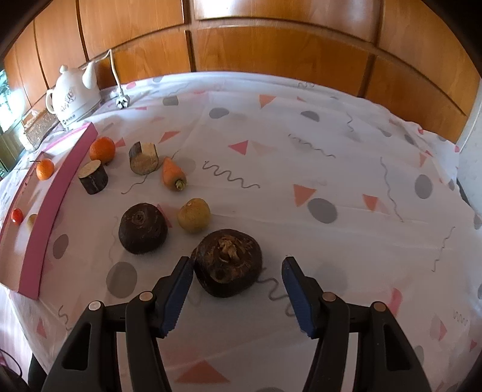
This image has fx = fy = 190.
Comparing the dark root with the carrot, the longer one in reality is the dark root.
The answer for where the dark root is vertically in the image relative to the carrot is down.
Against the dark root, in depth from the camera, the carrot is farther.
